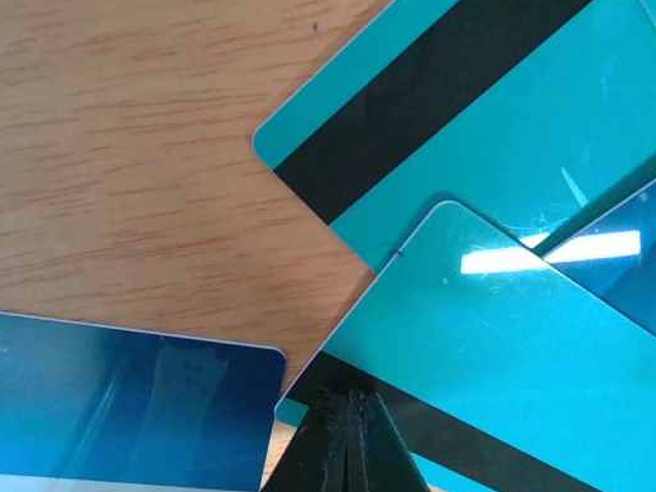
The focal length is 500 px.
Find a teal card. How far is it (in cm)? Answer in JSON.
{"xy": [517, 89], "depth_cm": 7.2}
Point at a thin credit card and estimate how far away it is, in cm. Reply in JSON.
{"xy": [537, 405], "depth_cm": 9.9}
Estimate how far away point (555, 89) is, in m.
0.073
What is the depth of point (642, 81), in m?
0.073
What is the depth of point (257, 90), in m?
0.071
